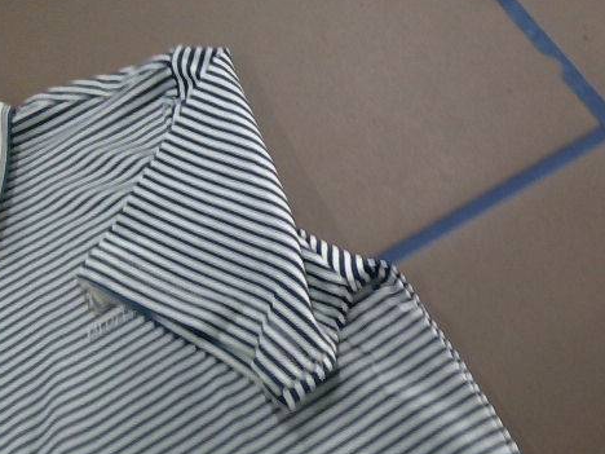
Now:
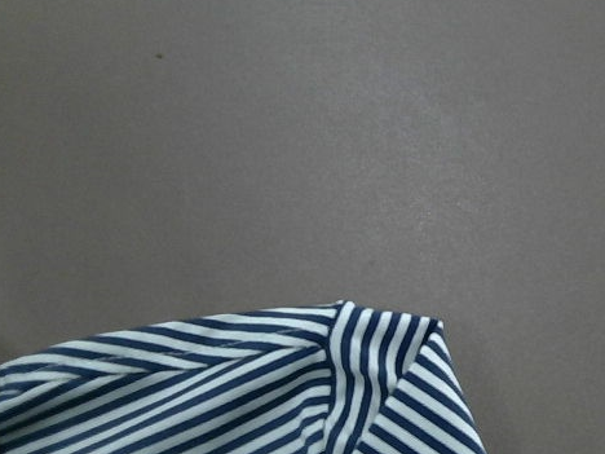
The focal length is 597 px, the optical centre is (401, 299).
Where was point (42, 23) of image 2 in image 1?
out of view
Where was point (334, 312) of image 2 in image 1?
[173, 50]
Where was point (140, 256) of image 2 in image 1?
[87, 52]
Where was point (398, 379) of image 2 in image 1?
[204, 74]
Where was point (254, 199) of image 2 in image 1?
[146, 18]
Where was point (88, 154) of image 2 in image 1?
[62, 9]
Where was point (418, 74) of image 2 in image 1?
out of view
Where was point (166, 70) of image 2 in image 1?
out of view
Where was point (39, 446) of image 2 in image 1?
[36, 138]
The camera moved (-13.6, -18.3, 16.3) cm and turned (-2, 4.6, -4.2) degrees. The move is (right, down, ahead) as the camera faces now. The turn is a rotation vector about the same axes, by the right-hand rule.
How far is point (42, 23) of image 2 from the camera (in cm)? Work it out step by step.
Same point in image 1: out of view, so can't triangulate
Depth by eye ≈ 25.5 cm
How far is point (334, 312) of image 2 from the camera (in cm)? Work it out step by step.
Same point in image 1: (173, 50)
Lens distortion: small
Without the rotation = (173, 50) rotated by (2, -4.6, 4.2) degrees = (133, -3)
Disparity in y = -3 − 312 = -315 px
Pixels from centre = -3 − 299 = -302 px
Depth = (focal length × move down − pixels from centre × move ahead) / disparity = (597 × (-18.3) − (-302) × 16.3) / (-315) = (-10925.1 − (-4922.6)) / (-315) = -6002.5 / (-315) = 19.1 cm
